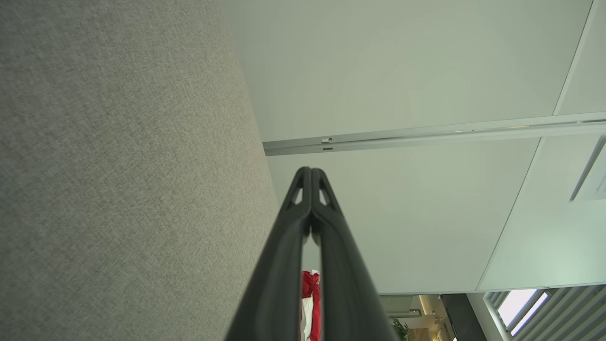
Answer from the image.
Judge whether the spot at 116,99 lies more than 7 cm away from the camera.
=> Yes
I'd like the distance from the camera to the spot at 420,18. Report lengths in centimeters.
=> 55.3 cm
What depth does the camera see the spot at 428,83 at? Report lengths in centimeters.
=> 63.1 cm
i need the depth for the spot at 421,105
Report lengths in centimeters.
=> 66.4 cm
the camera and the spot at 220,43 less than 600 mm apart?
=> Yes
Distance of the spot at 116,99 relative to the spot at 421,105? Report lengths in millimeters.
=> 713 mm
